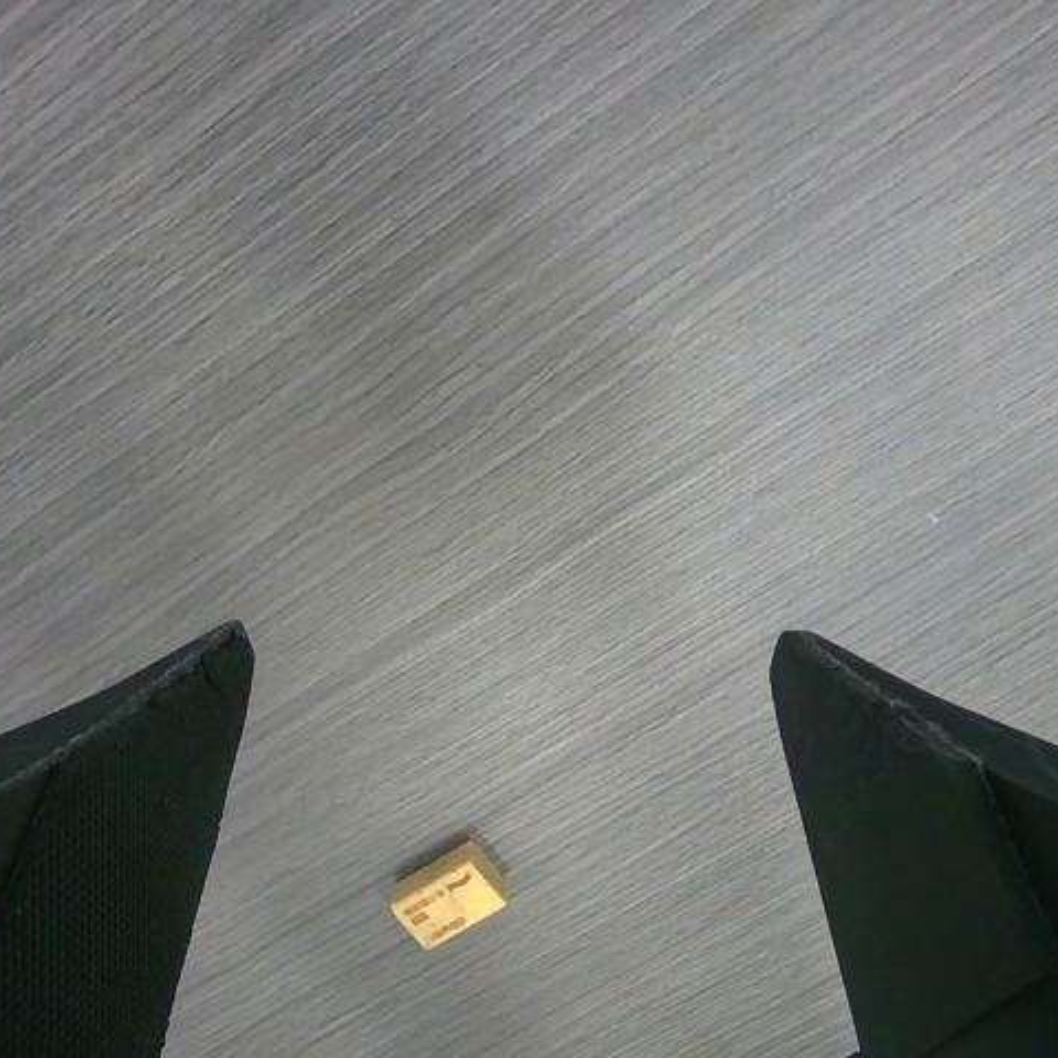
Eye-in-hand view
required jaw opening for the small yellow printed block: 0.9 inches.
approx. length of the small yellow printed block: 1.4 inches.
